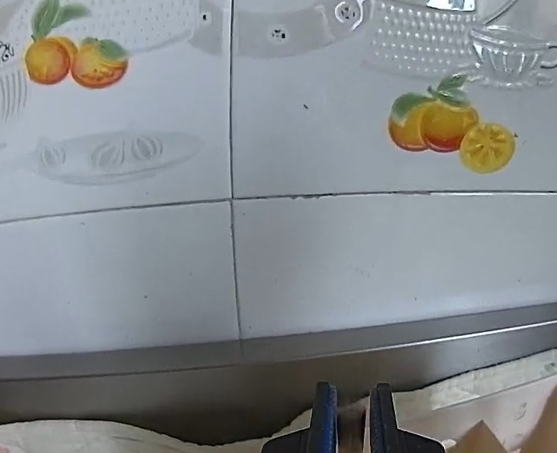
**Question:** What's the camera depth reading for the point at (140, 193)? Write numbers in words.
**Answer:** two hundred ninety-five millimetres

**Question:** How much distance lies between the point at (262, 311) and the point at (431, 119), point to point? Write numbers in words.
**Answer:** one hundred seventy-eight millimetres

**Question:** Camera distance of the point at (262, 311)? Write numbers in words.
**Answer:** three hundred forty-three millimetres

